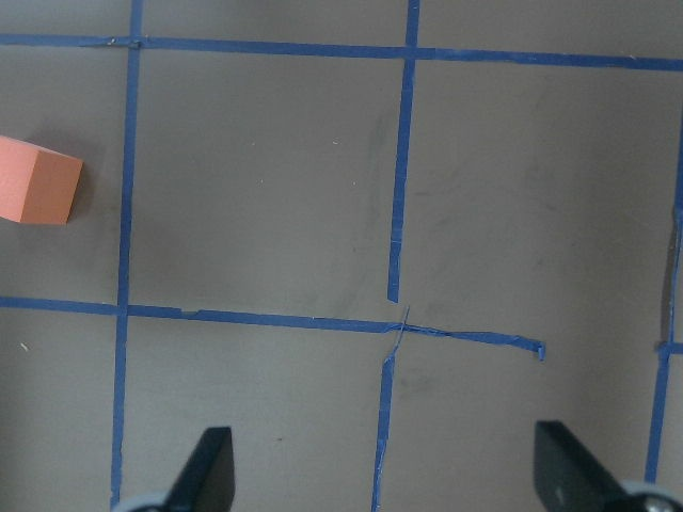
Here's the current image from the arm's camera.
Measured sideways from the fingers, the position of the orange block is 258 millimetres left.
Only counting the approach direction, the orange block is forward of the fingertip plane by 244 millimetres.
